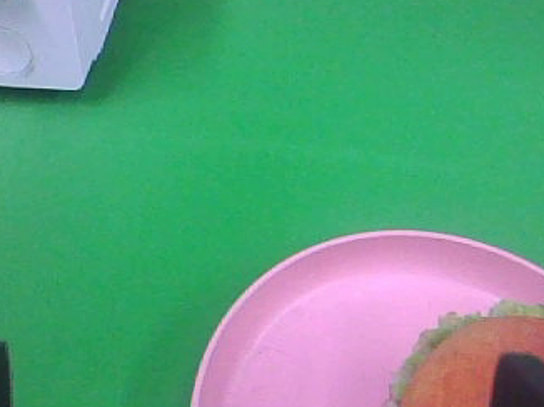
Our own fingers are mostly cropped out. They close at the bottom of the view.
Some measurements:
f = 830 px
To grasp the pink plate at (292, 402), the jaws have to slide right.
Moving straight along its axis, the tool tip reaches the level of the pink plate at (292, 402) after 20.9 centimetres.
